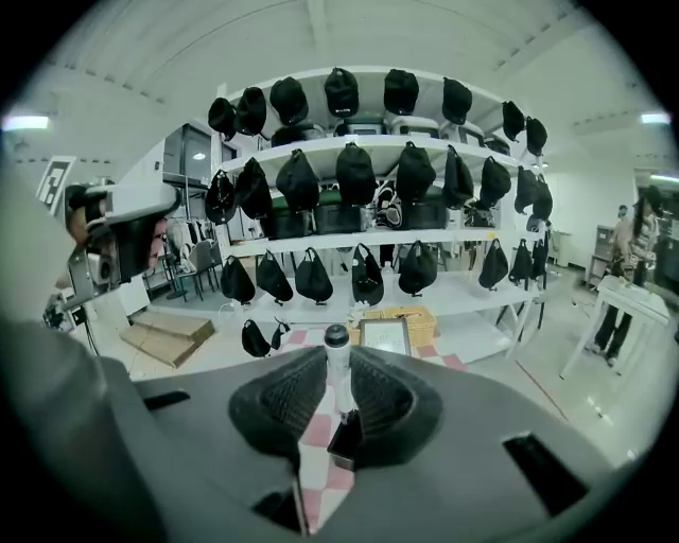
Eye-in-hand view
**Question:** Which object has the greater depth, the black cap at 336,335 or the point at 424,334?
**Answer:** The point at 424,334, it's more distant.

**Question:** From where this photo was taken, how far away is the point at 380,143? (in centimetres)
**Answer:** Its depth is about 55.0 cm.

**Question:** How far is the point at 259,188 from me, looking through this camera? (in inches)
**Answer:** The depth is 22.4 in.

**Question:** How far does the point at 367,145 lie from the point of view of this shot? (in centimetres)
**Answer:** 56.0 cm.

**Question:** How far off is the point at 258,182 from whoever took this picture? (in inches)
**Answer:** The point at 258,182 sits about 22.0 in away.

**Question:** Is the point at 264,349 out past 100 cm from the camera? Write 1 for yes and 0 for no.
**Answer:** 0

